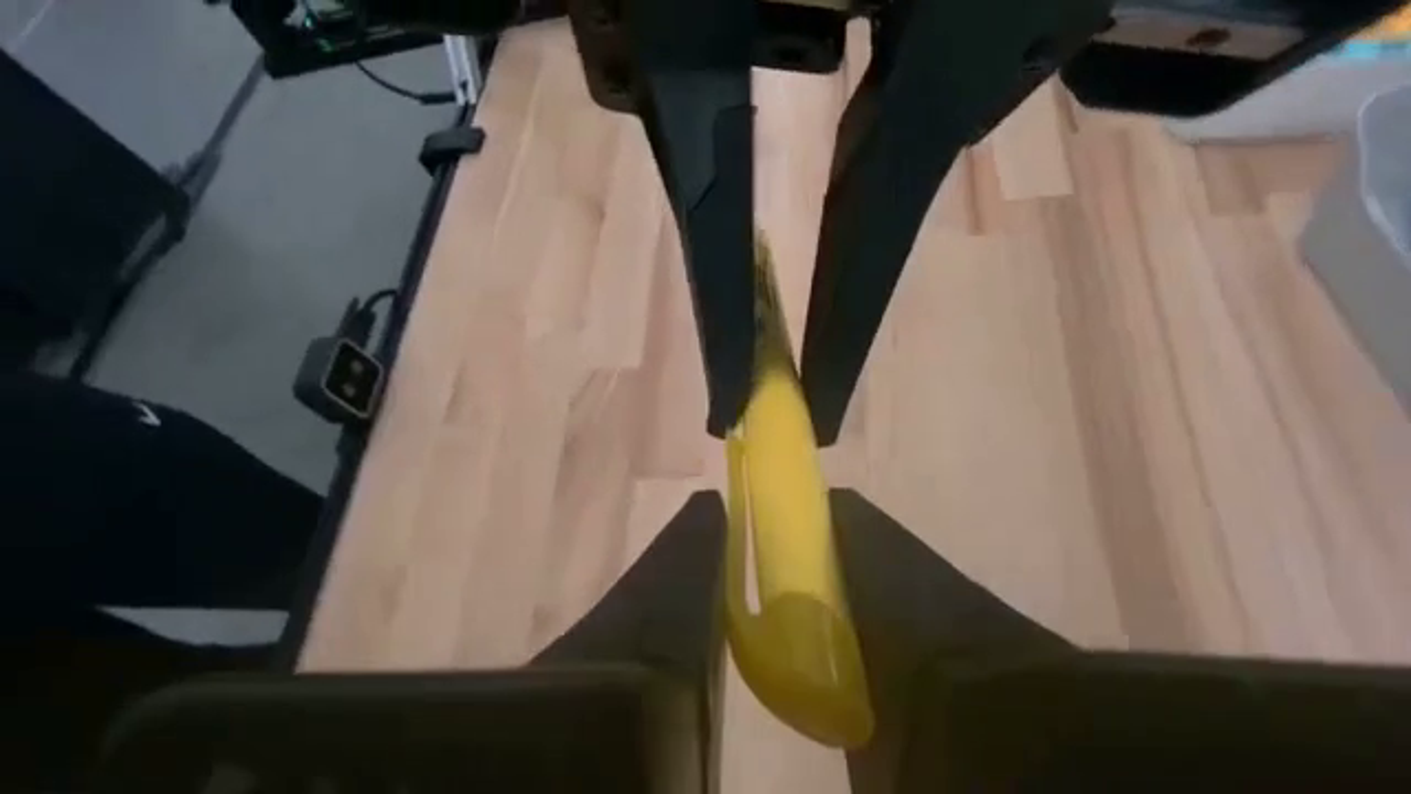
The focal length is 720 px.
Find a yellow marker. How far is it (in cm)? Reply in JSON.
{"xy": [796, 651], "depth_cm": 7.6}
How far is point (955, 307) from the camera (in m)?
0.423
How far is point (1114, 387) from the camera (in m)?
0.376
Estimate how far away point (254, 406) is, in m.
1.725
